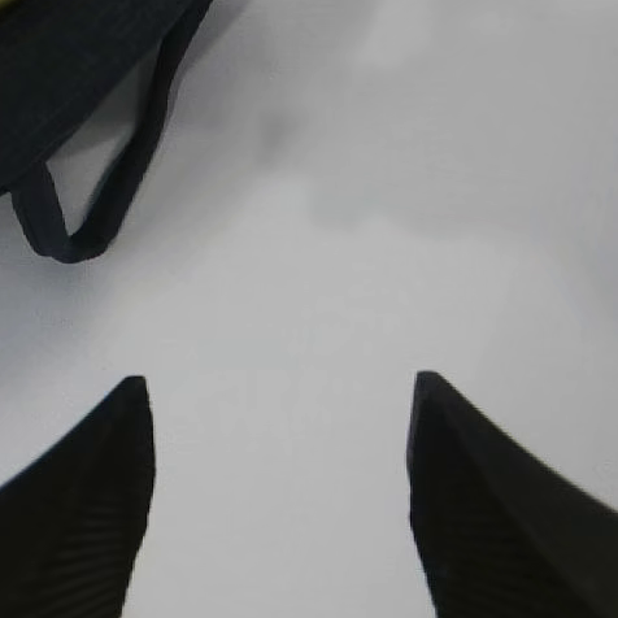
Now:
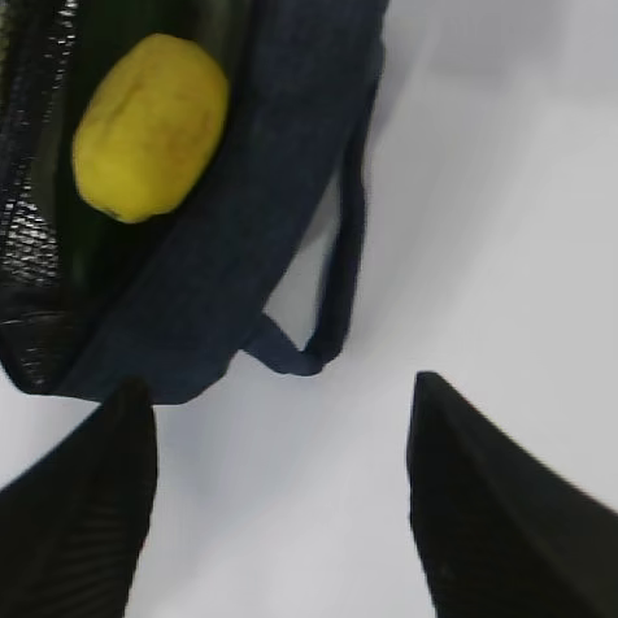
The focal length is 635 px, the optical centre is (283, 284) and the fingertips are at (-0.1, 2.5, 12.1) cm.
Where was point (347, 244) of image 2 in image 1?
[138, 151]
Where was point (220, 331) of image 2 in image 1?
out of view
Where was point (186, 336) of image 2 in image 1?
out of view
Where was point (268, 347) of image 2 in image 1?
[37, 206]
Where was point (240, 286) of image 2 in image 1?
[28, 117]
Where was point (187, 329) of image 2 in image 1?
out of view
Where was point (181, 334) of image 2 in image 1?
out of view
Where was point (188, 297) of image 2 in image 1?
out of view
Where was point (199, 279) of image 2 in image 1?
out of view
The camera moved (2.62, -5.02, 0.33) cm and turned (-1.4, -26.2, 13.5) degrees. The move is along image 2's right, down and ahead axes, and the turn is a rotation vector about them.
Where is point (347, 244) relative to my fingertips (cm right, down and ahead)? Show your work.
Same point in image 1: (138, 151)
Lens distortion: small
Without the rotation = (138, 151) rotated by (1.4, 26.2, -13.5) degrees = (401, 139)
Parallax in y = 139 - 244 = -105 px
Pixels from centre = 139 - 284 = -145 px
Depth = (focal length * move down - pixels from centre * move ahead) / parallax = (635 * (-5.02) - (-145) * 0.33) / (-105) = (-3187.7 - (-47.85)) / (-105) = -3139.85 / (-105) = 29.9 cm
Right of the camera = (x - centre x) * depth / focal length = (347 - 283) * 29.9 / 635 = 3.0 cm
Down from the camera = (y - centre y) * depth / focal length = (244 - 284) * 29.9 / 635 = -1.9 cm
Offset = (right, down, depth) - fingertips = (3.0, -1.9, 29.9) - (-0.1, 2.5, 12.1) = (3.1, -4.4, 17.8) cm
Between the fingers? no
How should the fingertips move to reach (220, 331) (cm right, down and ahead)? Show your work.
Same point in image 1: out of view, so can't triangulate
Depth by eye ~ 24.6 cm
Right of the camera = (x - centre x) * depth / focal length = (220 - 283) * 24.6 / 635 = -2.4 cm
Down from the camera = (y - centre y) * depth / focal length = (331 - 284) * 24.6 / 635 = 1.8 cm
Offset = (right, down, depth) - fingertips = (-2.4, 1.8, 24.6) - (-0.1, 2.5, 12.1) = (-2.3, -0.7, 12.5) cm
Between the fingers? no
